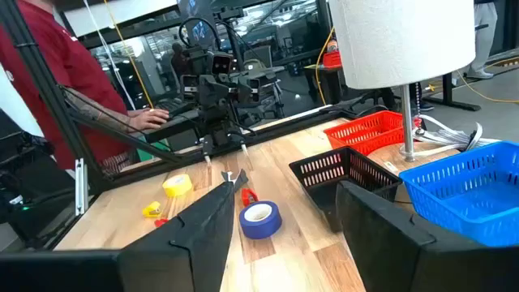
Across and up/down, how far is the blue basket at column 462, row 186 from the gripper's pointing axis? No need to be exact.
10 in right, 4 in down.

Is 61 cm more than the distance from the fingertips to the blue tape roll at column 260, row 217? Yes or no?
Yes.

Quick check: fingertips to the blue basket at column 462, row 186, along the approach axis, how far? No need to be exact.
Roughly 8 in.

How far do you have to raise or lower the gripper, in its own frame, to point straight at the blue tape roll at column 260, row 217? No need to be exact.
7 in down.

